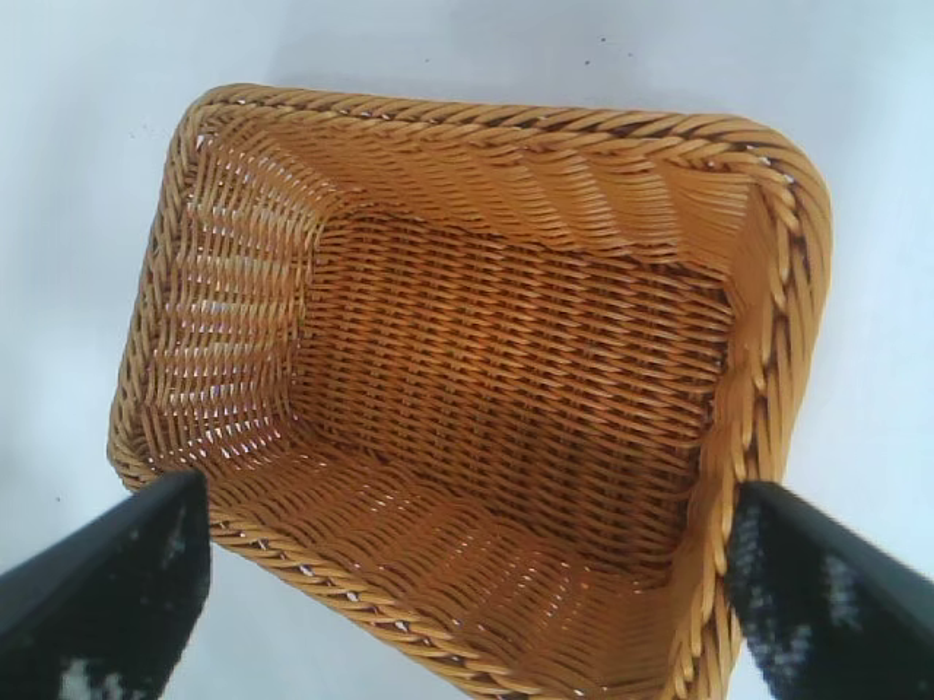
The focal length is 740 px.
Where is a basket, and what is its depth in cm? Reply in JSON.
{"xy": [495, 115], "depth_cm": 24.9}
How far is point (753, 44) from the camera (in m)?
0.292
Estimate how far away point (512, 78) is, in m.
0.346
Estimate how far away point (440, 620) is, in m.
0.250
